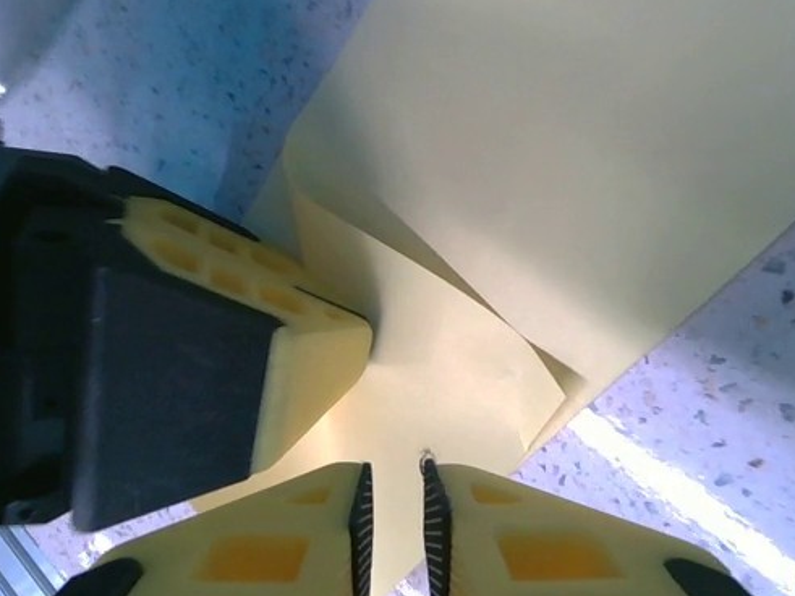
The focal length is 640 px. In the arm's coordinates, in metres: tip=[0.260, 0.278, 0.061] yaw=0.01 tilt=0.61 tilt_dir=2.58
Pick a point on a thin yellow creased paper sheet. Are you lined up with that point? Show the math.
Thin yellow creased paper sheet: at (607, 70)
Spot straight below the gripper: (522, 386)
Offset right in the picture ≈ 0.017 m
Offset up in the picture ≈ 0.065 m
Picture right, in the arm's axes = (cos(yaw), sin(yaw)) = (cos(0.01), sin(0.01)) = (1.000, 0.010)
Picture up, in the arm's axes = (-sin(yaw), cos(yaw)) = (-0.010, 1.000)
Move = offset right × picture right + offset up × picture up = 0.017 × (1.000, 0.010) + 0.065 × (-0.010, 1.000) = (0.016, 0.065) m
New position = tip + move = (0.260, 0.278) + (0.016, 0.065) = (0.276, 0.343) m
Distance to move = √(0.016² + 0.065²) = 0.067 m
Lined up (within 0.02 m)? 0.067 ≥ 0.02, so no
